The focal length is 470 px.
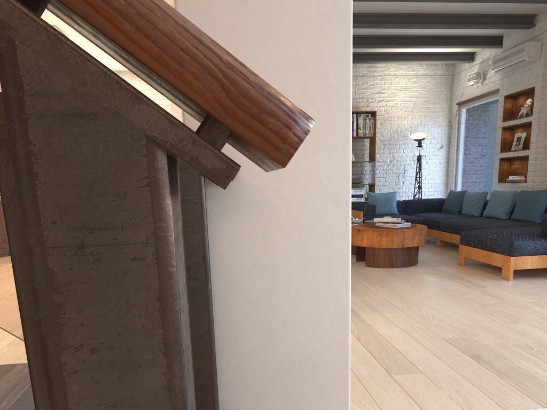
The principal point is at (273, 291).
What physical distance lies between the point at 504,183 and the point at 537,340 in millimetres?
4854

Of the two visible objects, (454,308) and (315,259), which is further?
(454,308)

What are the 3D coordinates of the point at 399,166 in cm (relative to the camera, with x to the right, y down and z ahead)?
(240, -238, 885)

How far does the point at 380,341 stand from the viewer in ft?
9.68

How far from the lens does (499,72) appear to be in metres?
6.74

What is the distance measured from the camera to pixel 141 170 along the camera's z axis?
278 millimetres

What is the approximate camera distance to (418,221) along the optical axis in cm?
726

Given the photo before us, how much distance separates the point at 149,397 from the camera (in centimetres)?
31

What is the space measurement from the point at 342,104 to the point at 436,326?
2309 millimetres

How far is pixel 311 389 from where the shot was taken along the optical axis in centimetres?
141

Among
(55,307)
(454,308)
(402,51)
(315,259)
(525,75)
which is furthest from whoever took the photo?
(402,51)

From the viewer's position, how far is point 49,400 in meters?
0.30

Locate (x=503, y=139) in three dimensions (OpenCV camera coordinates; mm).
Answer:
(3451, -2287, 6972)

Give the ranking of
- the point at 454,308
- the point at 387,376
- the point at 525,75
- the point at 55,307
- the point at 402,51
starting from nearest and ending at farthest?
the point at 55,307 → the point at 387,376 → the point at 454,308 → the point at 525,75 → the point at 402,51

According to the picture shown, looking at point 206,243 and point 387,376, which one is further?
point 387,376

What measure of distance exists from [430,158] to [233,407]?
28.3 feet

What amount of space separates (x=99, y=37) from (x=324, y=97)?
103 cm

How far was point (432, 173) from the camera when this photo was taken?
8.96 meters

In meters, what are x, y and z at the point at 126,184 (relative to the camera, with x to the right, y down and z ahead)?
(-0.09, -0.06, 0.28)

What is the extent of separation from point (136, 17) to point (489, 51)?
8808mm

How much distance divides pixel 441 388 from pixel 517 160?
592 cm

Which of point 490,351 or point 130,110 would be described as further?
point 490,351

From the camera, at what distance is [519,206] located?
5.96 metres
